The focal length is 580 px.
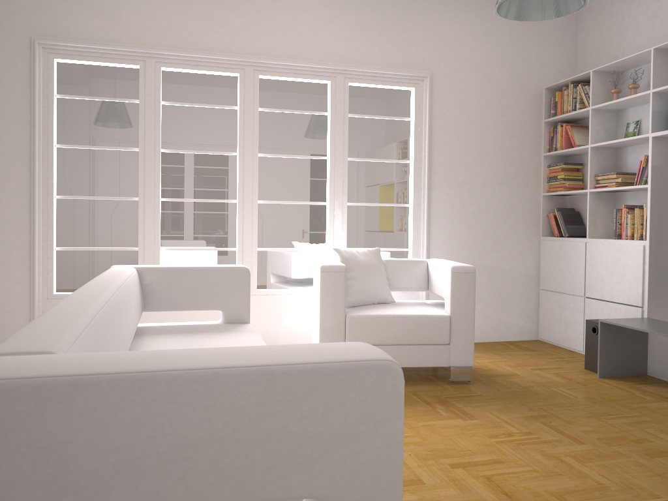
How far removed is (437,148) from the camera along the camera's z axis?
5.38 m

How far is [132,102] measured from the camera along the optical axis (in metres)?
4.71

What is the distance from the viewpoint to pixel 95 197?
4.65 m

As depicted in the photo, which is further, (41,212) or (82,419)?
(41,212)

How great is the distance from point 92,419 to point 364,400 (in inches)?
19.0

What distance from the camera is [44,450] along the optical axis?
95cm

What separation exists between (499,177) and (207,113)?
2777 millimetres

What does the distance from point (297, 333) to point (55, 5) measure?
327cm

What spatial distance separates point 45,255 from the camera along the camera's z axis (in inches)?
178

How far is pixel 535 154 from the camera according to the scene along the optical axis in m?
5.65

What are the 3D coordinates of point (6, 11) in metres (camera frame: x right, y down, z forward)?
(-2.49, -1.73, 4.41)

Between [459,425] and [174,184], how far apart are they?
2975mm

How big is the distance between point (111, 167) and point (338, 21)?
2.31 m

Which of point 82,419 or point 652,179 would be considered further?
point 652,179

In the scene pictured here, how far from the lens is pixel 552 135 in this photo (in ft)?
18.4

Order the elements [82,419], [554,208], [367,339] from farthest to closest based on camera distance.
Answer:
[554,208] > [367,339] > [82,419]

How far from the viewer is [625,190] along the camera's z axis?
4.76 metres

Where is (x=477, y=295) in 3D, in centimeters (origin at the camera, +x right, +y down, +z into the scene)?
(137, 55, 553)

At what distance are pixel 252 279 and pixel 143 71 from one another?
75.7 inches

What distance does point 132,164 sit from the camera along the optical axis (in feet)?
15.5

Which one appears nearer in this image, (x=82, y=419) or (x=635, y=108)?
(x=82, y=419)

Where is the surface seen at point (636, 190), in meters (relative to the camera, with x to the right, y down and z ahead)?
(2.48, -0.40, 4.74)

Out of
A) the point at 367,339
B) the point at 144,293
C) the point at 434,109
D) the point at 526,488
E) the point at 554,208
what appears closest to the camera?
the point at 526,488
